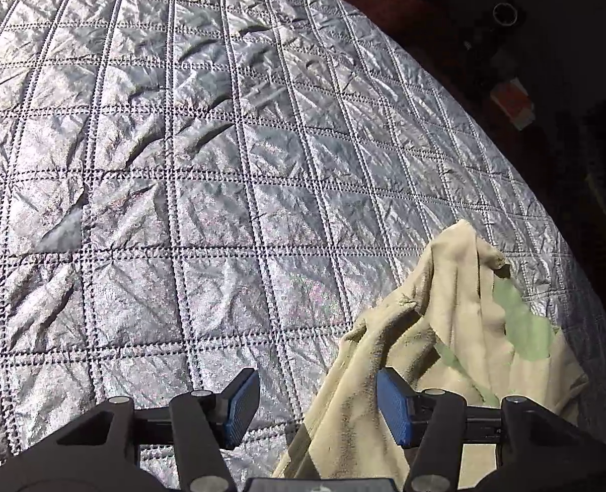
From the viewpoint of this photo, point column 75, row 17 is 21.1 cm away.
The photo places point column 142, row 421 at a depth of 8.3 cm.
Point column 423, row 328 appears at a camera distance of 21.2 cm.
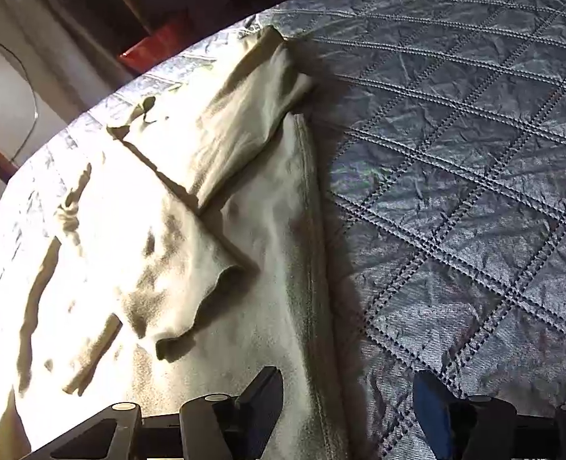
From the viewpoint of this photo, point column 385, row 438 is 14.5 cm away.
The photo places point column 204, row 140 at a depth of 32.0 cm.
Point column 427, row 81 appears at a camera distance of 26.0 cm.
